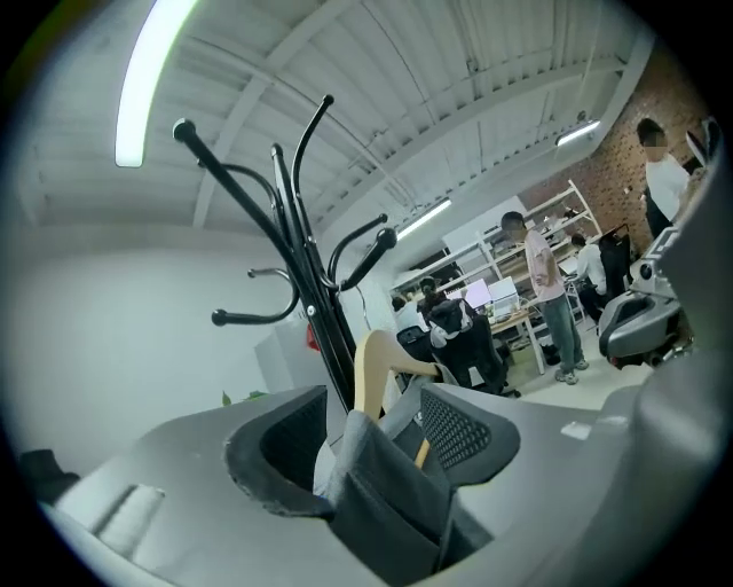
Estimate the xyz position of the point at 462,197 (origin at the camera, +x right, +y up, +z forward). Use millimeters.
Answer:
(1525, 1635, 2403)

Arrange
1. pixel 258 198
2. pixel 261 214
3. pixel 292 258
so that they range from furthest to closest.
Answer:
pixel 258 198 > pixel 292 258 > pixel 261 214

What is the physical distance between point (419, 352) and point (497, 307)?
1.148 meters

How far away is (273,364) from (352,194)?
187.2 cm

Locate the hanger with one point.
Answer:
(372, 360)

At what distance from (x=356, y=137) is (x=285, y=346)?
5.851 feet

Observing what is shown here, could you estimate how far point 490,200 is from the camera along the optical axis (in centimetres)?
245.7

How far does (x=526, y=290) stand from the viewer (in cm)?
202.5

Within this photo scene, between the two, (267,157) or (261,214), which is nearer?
(261,214)

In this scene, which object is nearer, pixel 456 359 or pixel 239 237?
pixel 456 359

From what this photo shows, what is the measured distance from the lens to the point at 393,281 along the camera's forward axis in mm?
3592

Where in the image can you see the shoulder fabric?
(389, 483)

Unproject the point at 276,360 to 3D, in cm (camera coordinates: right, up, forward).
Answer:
(-57.3, -39.3, 96.3)

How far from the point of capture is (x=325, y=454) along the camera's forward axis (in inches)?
19.65

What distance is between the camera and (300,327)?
3.542 feet

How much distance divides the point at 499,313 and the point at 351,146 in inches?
93.82

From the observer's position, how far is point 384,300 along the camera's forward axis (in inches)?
114.70

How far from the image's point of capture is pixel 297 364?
95.5cm

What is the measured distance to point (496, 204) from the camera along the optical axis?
2.440 metres
